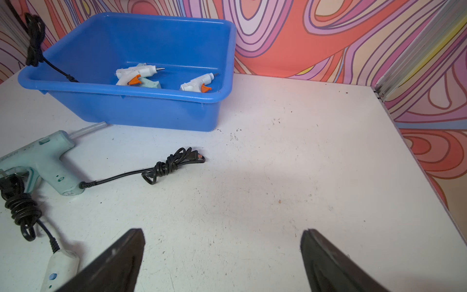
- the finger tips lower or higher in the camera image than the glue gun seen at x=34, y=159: Lower.
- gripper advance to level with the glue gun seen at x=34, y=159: 0.20 m.
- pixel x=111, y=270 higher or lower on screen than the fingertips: Lower.
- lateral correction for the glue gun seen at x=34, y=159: Left.
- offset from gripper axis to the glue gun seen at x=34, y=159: Left 0.37 m, then down 0.08 m.
